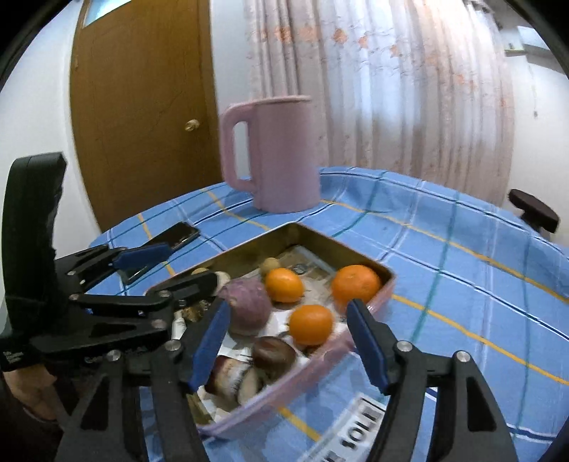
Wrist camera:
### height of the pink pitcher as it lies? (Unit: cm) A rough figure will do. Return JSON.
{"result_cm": 20}

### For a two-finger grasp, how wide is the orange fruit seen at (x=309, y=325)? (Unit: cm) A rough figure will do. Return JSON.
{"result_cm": 4}

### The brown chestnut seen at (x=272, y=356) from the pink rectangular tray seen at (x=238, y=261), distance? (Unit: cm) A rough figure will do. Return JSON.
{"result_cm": 14}

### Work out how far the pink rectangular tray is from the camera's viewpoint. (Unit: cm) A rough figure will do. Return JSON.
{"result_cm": 24}

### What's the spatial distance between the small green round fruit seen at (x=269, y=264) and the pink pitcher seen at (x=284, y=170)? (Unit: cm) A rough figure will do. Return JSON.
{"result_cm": 20}

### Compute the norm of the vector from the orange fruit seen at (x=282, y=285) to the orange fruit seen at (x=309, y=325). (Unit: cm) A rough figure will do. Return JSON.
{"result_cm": 6}

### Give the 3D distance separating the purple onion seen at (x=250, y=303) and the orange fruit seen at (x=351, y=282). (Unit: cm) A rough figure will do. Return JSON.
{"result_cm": 9}

